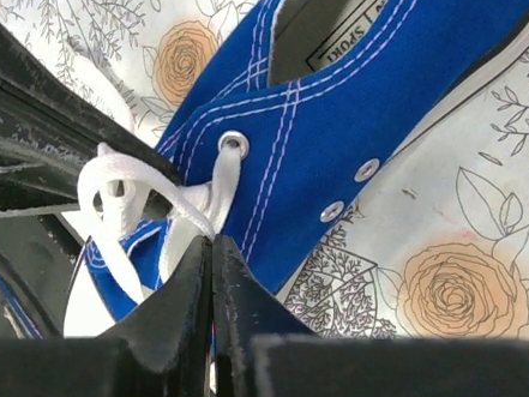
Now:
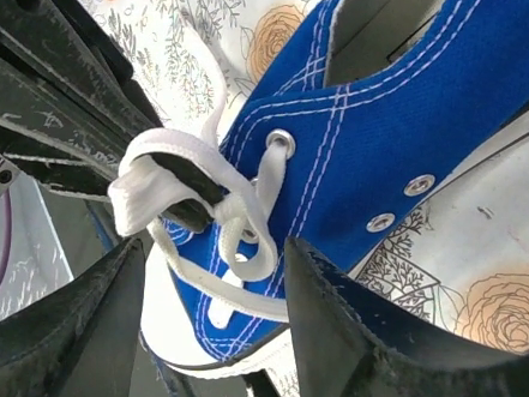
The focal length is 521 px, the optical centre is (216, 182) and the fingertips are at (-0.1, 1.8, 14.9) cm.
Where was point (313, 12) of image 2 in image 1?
[249, 17]
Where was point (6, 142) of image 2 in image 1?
out of view
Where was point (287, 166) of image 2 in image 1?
[242, 166]
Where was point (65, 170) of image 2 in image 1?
out of view
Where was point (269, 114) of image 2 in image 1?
[219, 117]
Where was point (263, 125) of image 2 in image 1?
[213, 128]
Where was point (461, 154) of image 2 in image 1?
[401, 137]
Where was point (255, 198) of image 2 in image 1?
[210, 202]
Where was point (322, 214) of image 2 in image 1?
[279, 209]
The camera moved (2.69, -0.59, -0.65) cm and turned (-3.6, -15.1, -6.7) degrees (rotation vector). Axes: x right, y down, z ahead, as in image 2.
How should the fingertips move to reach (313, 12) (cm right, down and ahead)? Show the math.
Same point in image 1: (249, 17)
Lens distortion: small
Corrected for the turn = (249, 17) rotated by (3.6, 15.1, 6.7) degrees = (418, -17)
Parallax in x = 418 - 313 = 105 px
Pixels from centre = 418 - 216 = 202 px
Depth = (focal length * move right - pixels from centre * move ahead) / parallax = (521 * 2.69 - 202 * (-0.65)) / 105 = (1401.49 - (-131.3)) / 105 = 1532.79 / 105 = 14.6 cm
Right of the camera = (x - centre x) * depth / focal length = (313 - 216) * 14.6 / 521 = 2.7 cm
Down from the camera = (y - centre y) * depth / focal length = (12 - 182) * 14.6 / 521 = -4.8 cm
Offset = (right, down, depth) - fingertips = (2.7, -4.8, 14.6) - (-0.1, 1.8, 14.9) = (2.8, -6.6, -0.3) cm
Between the fingers? no
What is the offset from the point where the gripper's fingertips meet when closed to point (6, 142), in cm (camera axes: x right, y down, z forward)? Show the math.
Same point in image 1: out of view, so can't triangulate
Depth by eye: about 18.2 cm
Right of the camera = (x - centre x) * depth / focal length = (6 - 216) * 18.2 / 521 = -7.3 cm
Down from the camera = (y - centre y) * depth / focal length = (142 - 182) * 18.2 / 521 = -1.4 cm
Offset = (right, down, depth) - fingertips = (-7.3, -1.4, 18.2) - (-0.1, 1.8, 14.9) = (-7.2, -3.2, 3.3) cm
Between the fingers? no
